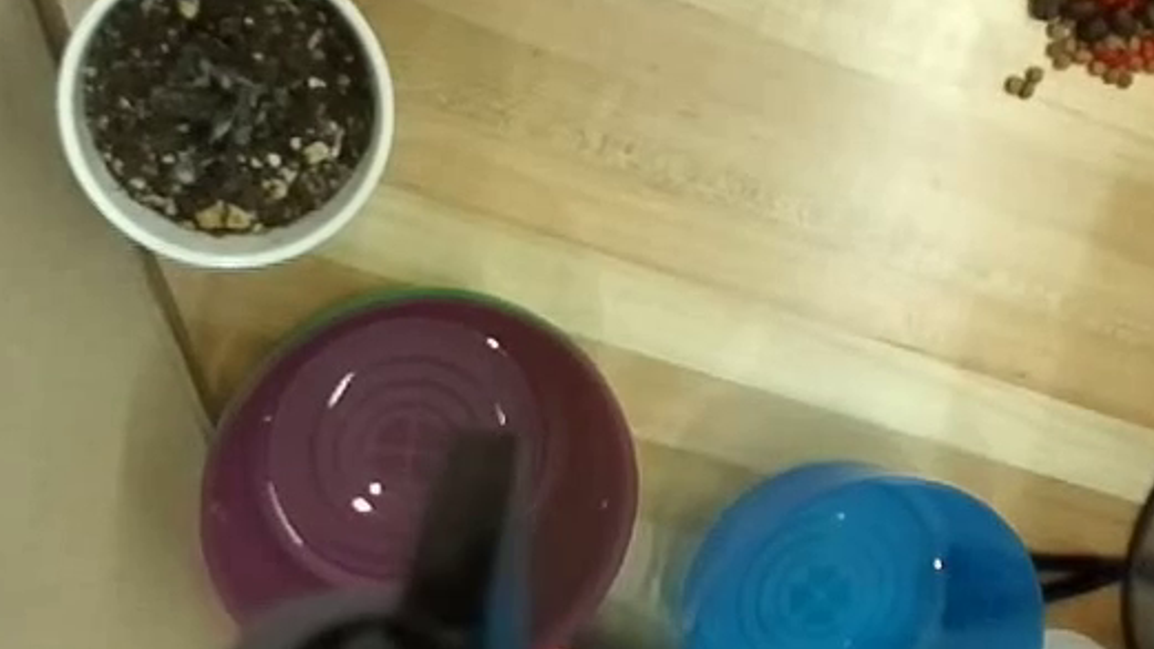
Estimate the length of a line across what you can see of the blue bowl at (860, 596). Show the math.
Actual size ≈ 11.6 cm
Edges: (685, 646), (1039, 646)
Size in the image = 1039 - 685 = 354 px
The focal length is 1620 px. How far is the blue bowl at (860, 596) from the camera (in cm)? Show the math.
Depth = focal length * actual size / size in the image = 1620 * 11.6 / 354 = 53.1 cm
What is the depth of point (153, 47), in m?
0.415
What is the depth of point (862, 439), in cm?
53.7
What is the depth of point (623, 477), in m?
0.465
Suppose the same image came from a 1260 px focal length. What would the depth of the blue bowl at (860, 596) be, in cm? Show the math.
Depth = focal length * actual size / size in the image = 1260 * 11.6 / 354 = 41.3 cm
